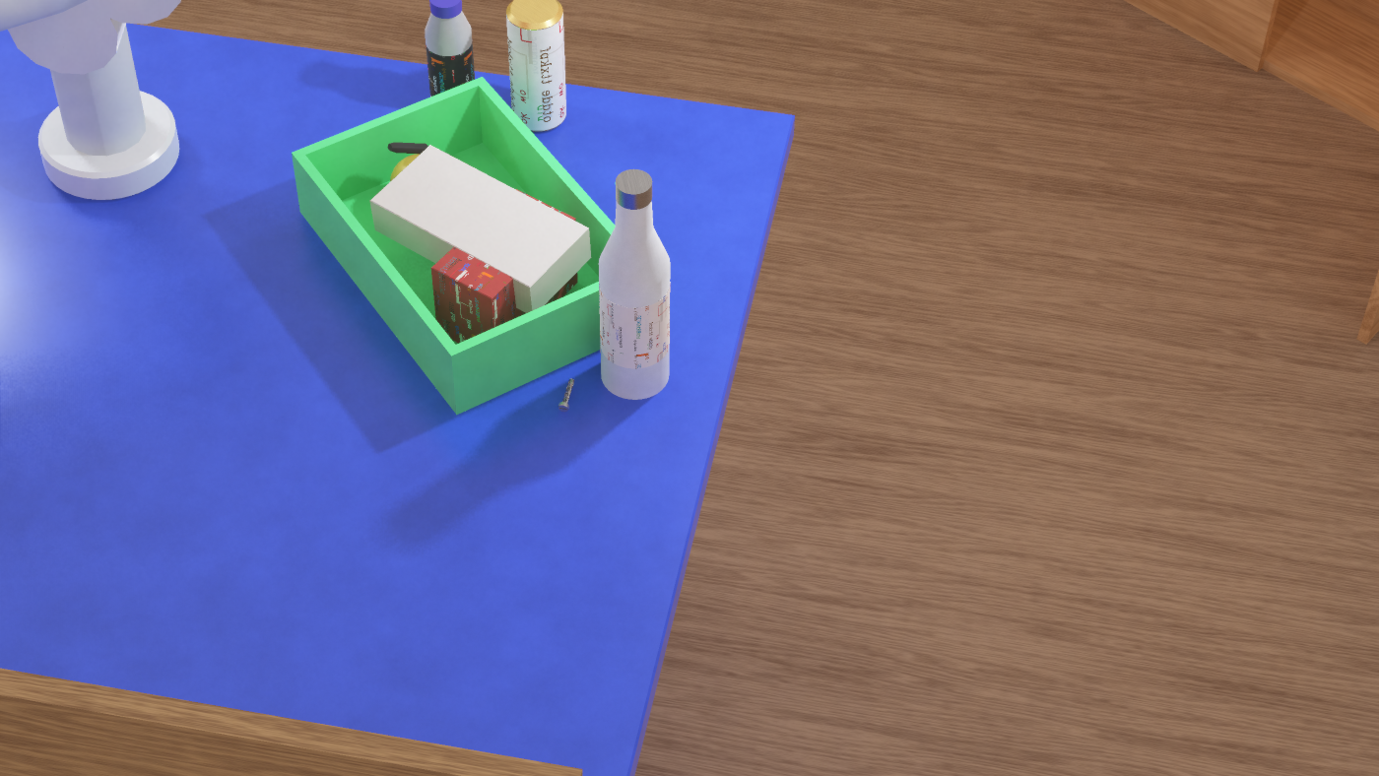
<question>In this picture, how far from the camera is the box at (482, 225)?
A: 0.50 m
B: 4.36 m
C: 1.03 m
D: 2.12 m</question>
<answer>D</answer>
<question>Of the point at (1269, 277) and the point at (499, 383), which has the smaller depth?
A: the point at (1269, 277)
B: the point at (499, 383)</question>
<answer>B</answer>
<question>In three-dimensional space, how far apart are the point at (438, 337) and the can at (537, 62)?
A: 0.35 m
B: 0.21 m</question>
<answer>A</answer>
